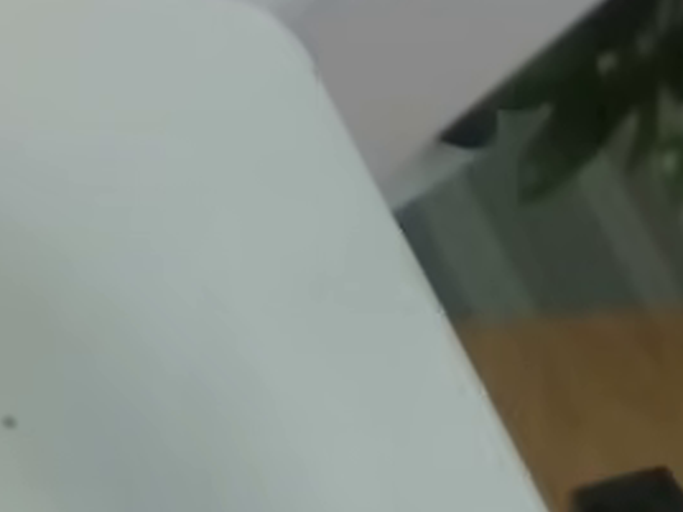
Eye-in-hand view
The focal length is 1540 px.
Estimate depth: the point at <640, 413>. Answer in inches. 116.5 inches
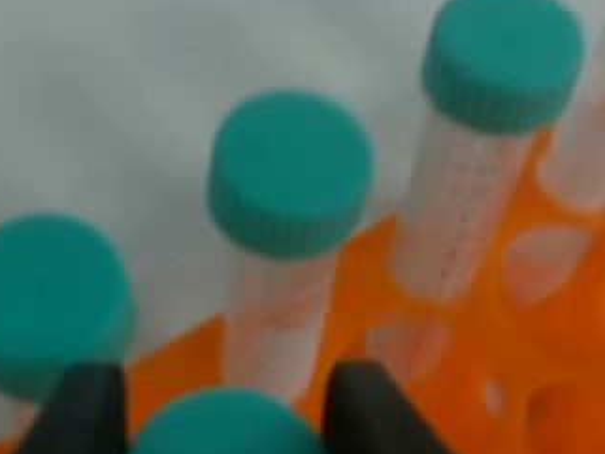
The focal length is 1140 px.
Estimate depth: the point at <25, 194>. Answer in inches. 10.8 inches
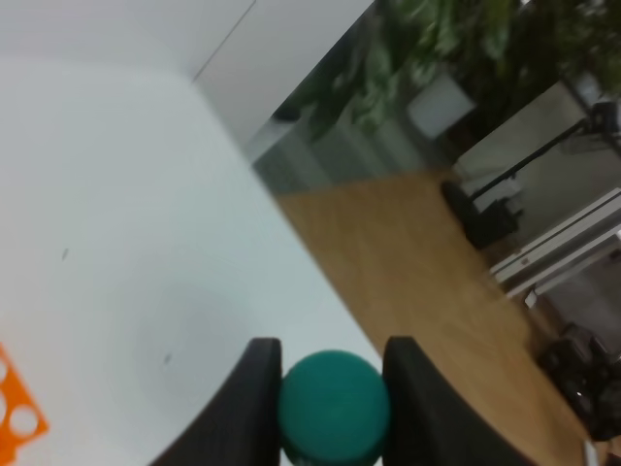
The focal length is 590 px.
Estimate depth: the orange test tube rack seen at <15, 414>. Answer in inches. 14.1 inches
